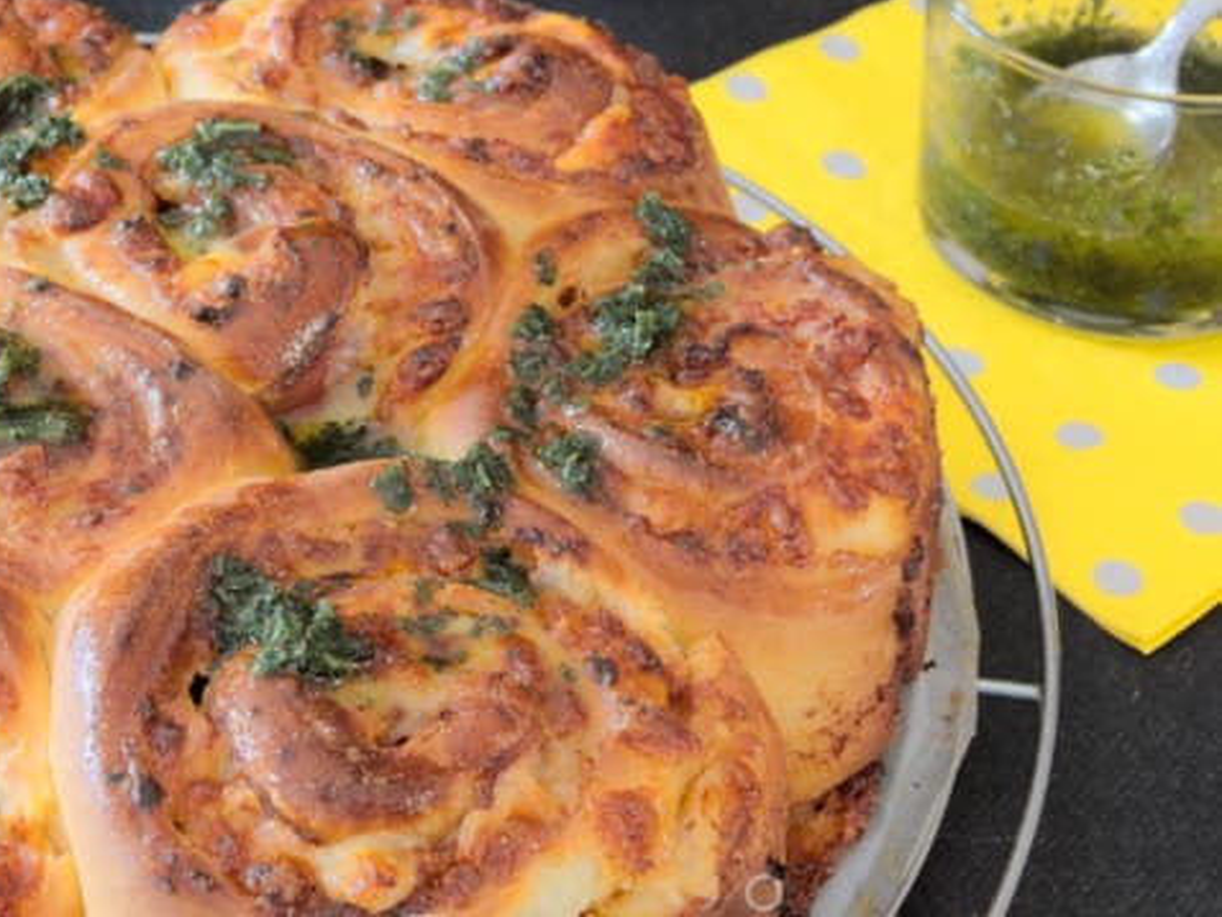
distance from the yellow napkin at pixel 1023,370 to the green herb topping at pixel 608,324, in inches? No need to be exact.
6 in
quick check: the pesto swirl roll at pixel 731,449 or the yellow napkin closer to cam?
The pesto swirl roll
